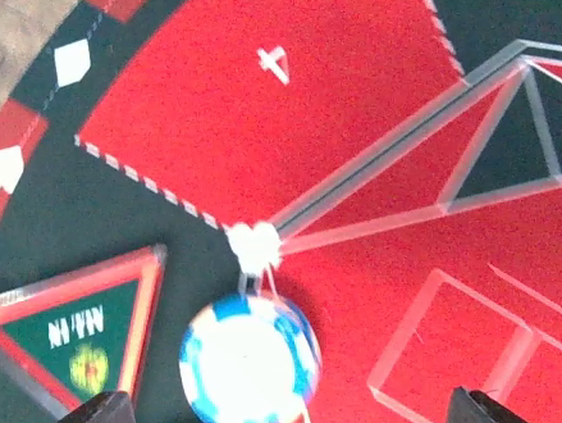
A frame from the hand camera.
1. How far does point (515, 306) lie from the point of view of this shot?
16.2 cm
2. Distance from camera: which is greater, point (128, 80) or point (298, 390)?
point (128, 80)
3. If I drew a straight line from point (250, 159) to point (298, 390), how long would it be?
7.5 cm
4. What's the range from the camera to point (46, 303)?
16.1 cm
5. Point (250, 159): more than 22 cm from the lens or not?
nope
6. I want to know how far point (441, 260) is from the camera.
16.4 cm
